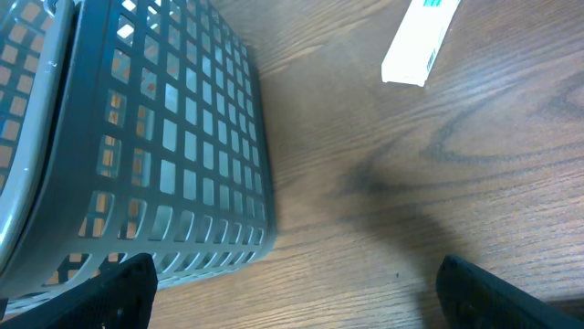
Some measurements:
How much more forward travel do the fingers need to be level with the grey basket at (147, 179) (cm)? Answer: 9.8 cm
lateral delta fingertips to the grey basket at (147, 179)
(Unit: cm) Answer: Left by 9.5 cm
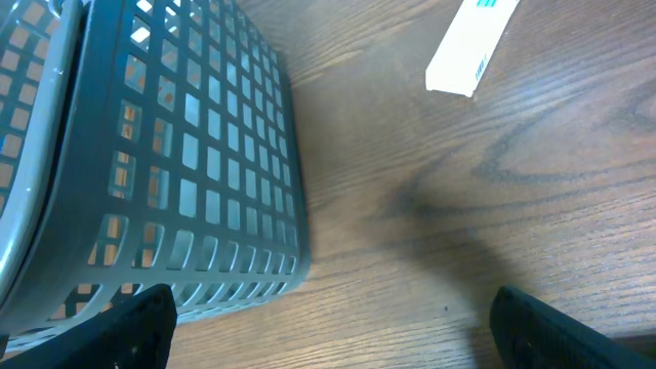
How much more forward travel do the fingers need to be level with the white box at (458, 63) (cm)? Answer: 29.2 cm
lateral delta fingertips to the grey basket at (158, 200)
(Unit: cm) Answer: Left by 10.2 cm
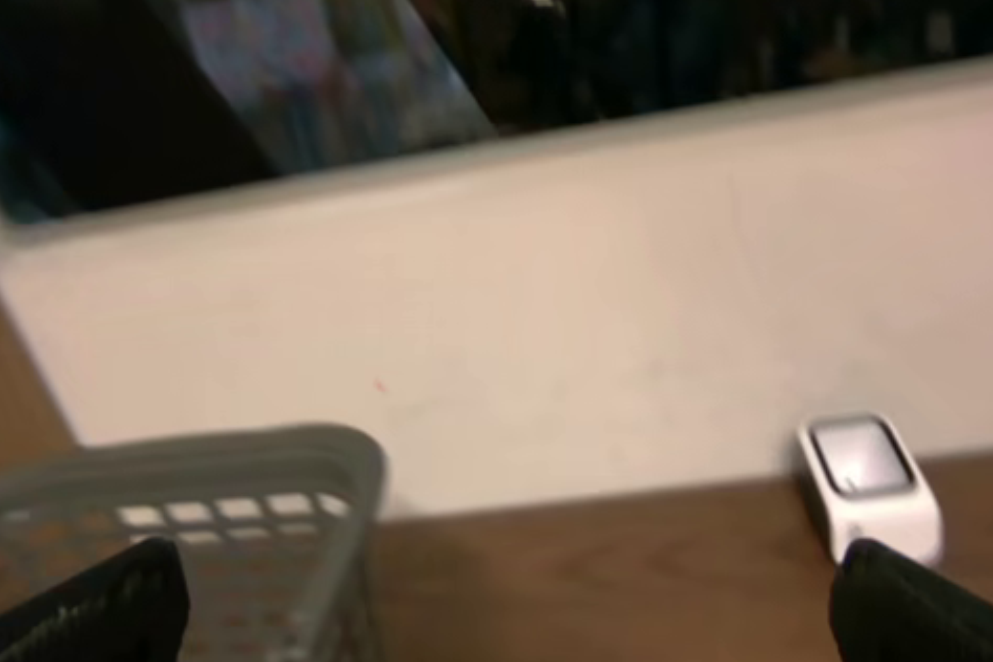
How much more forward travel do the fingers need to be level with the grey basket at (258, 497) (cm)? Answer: 26.8 cm
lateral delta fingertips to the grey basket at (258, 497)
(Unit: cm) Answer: Left by 15.5 cm
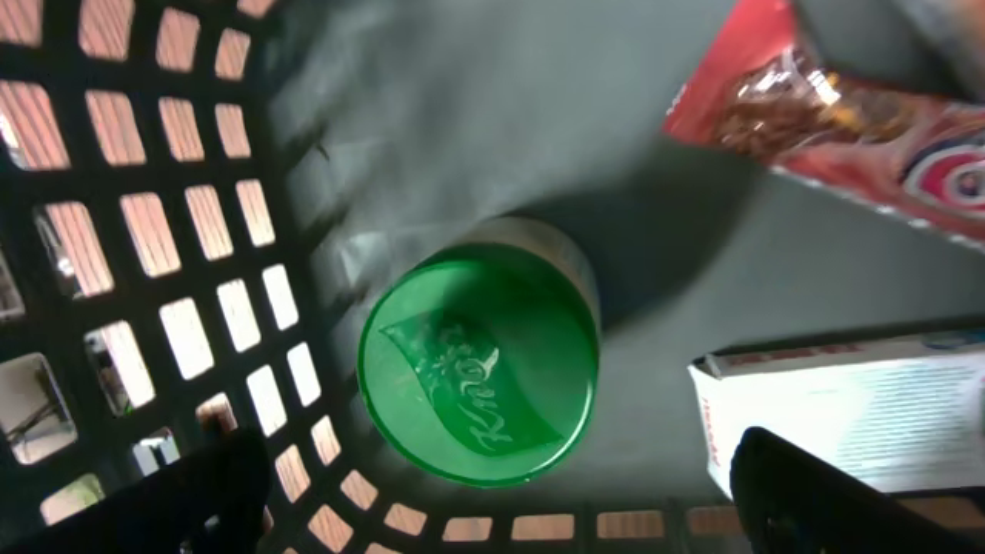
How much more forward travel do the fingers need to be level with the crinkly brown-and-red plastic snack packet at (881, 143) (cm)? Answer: 8.4 cm
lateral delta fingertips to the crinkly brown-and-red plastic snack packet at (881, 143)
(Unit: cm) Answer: Right by 11.8 cm
